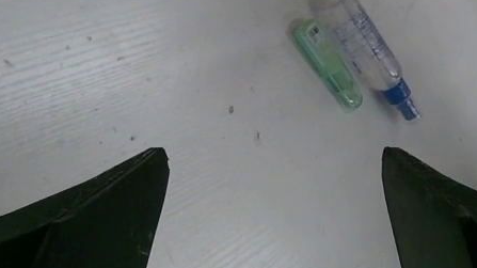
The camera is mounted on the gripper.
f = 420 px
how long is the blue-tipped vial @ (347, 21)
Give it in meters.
about 0.128 m

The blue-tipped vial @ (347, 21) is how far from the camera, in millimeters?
about 350 mm

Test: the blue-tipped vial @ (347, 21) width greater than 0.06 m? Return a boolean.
false

